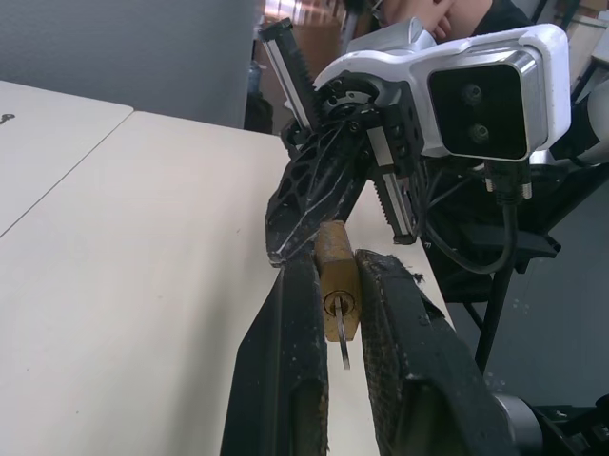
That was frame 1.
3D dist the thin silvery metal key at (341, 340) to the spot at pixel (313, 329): 3.0 centimeters
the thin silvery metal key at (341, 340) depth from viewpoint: 9.3 centimeters
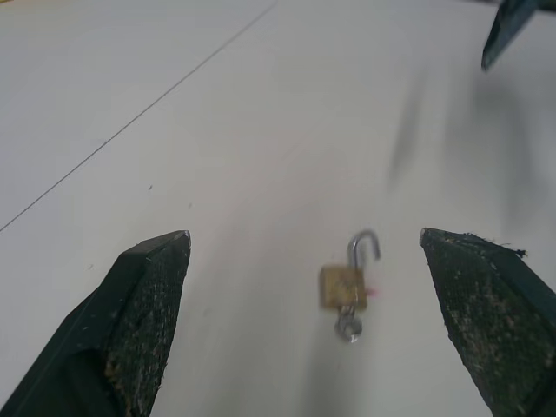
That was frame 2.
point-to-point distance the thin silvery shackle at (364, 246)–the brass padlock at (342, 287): 3.2 centimeters
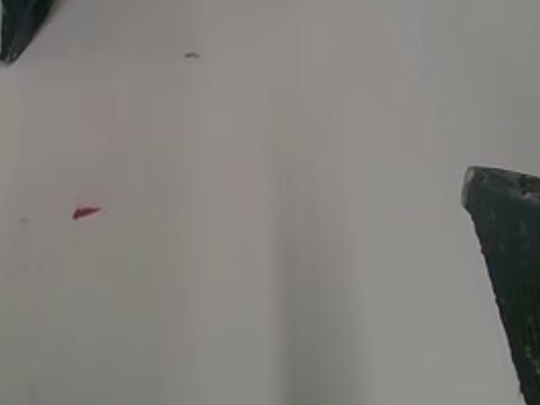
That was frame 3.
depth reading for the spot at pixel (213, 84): 21.4 centimeters
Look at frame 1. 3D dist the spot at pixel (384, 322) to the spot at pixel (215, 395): 19.8 centimeters
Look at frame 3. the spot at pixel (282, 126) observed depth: 21.0 centimeters
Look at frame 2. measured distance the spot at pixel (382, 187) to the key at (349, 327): 10.6 centimeters
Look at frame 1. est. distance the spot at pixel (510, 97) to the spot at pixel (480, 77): 1.3 centimeters
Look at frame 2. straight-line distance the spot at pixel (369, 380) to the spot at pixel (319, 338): 3.0 centimeters
